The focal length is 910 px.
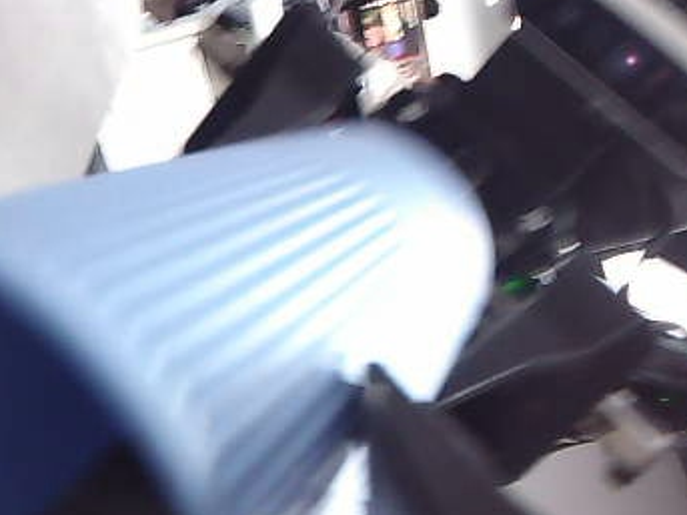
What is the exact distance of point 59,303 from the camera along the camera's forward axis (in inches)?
3.27

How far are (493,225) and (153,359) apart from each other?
0.178 m

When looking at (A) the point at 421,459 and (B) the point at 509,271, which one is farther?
(B) the point at 509,271

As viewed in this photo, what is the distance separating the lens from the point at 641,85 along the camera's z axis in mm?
228

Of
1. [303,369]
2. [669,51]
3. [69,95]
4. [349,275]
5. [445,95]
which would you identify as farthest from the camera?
[69,95]

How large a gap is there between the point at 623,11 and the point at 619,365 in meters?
0.096

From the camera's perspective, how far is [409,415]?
0.348 ft

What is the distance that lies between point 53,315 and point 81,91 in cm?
58.2

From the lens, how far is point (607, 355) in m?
0.256

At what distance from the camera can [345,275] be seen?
0.415ft

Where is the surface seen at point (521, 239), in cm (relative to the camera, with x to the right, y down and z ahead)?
(4.9, -0.5, 25.5)

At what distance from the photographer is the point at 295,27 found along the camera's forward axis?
24.8cm

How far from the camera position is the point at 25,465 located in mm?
124

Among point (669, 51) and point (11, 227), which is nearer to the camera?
point (11, 227)

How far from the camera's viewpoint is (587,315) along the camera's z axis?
0.262 m

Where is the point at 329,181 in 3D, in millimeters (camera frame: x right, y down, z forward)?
(-2, -12, 149)

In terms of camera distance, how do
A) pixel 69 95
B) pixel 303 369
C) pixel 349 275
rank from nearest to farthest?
pixel 303 369 < pixel 349 275 < pixel 69 95

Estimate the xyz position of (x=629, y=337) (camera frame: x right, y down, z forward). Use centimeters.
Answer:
(7.7, 2.1, 25.6)

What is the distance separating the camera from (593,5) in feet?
0.756

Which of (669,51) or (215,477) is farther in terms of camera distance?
(669,51)

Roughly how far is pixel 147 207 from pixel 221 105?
15.5 cm

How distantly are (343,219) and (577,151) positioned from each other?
123 millimetres
